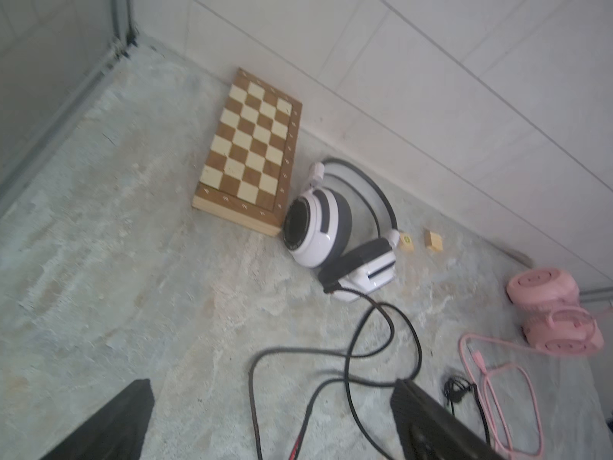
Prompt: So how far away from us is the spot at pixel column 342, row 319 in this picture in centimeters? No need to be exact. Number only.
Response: 38

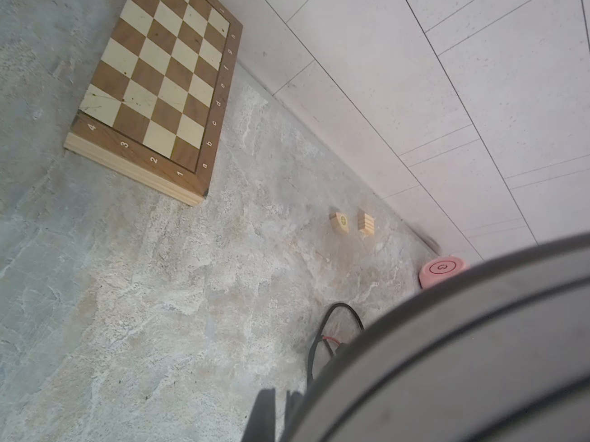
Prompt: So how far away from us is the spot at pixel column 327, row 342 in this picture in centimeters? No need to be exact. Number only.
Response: 42

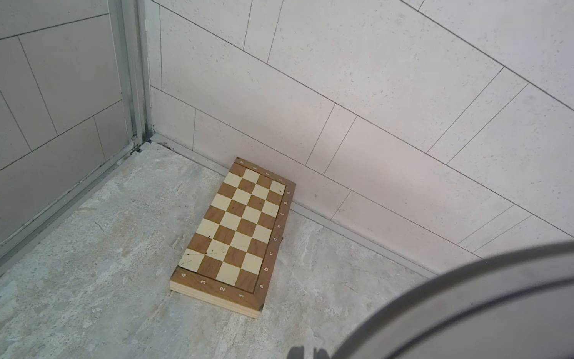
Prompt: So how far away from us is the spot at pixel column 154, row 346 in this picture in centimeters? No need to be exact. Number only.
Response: 29

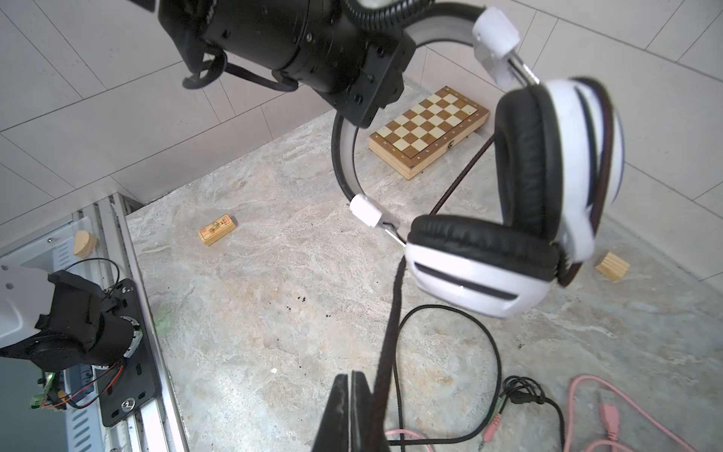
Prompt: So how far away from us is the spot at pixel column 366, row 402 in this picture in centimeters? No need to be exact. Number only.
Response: 8

